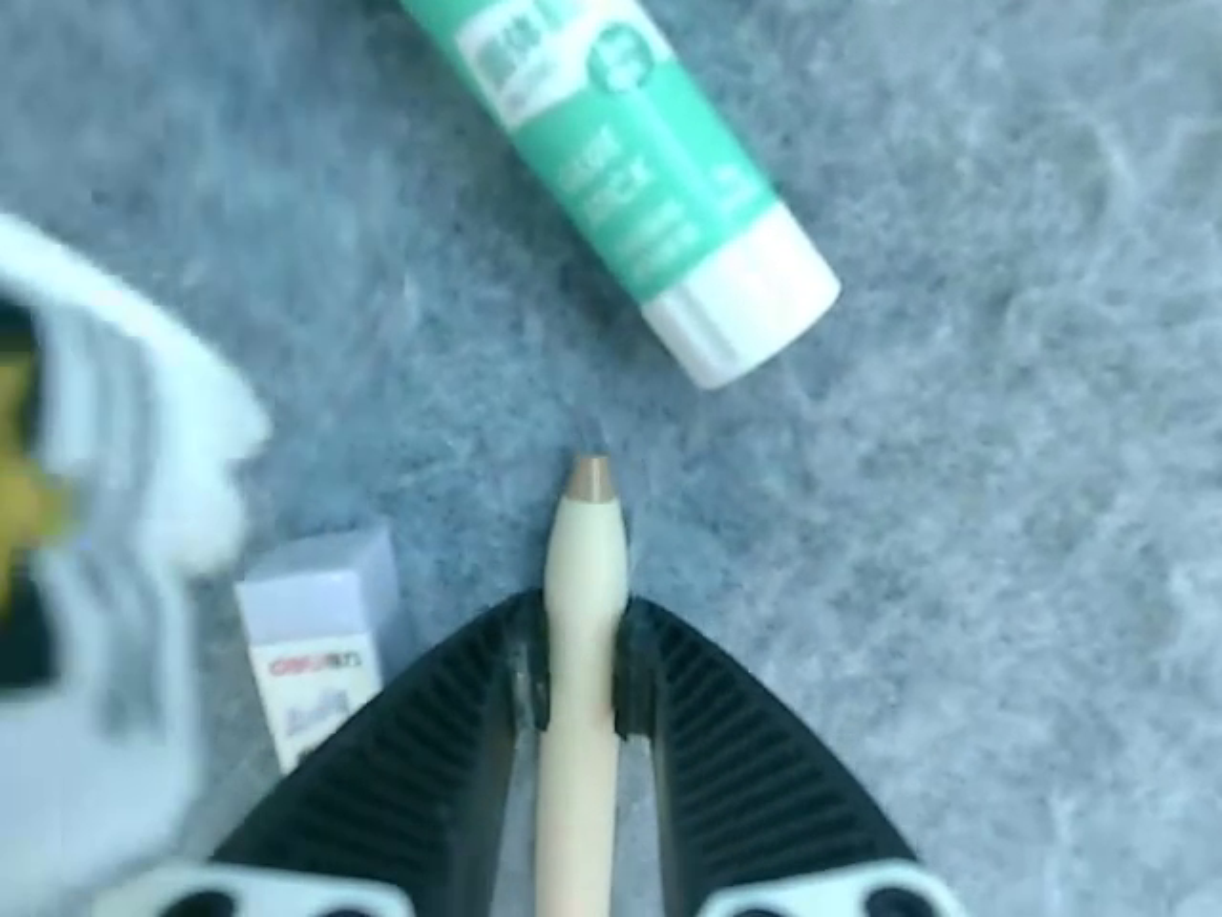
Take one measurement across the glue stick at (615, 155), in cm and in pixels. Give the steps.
True size ≈ 1.9 cm
Opposite edges: (557, 201), (699, 91)
Size in pixels = √((699 - 557)² + (201 - 91)²) = 180 px
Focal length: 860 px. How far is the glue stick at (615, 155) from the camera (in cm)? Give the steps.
Distance = focal length × true size / size in pixels = 860 × 1.9 / 180 = 9.1 cm
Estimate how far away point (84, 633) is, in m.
0.122
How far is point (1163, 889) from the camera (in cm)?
13.4
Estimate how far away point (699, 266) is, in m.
0.092
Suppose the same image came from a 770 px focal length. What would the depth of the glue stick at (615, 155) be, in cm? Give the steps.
Distance = focal length × true size / size in pixels = 770 × 1.9 / 180 = 8.1 cm
